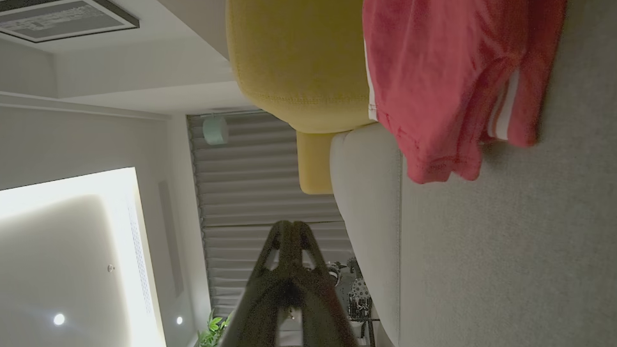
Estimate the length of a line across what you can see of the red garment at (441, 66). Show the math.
Physical size ≈ 12.2 cm
Edge pixels: (368, 66), (552, 66)
Size in the image = 552 − 368 = 184 px
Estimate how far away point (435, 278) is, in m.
0.33
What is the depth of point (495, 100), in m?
0.18
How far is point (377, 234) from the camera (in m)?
0.76
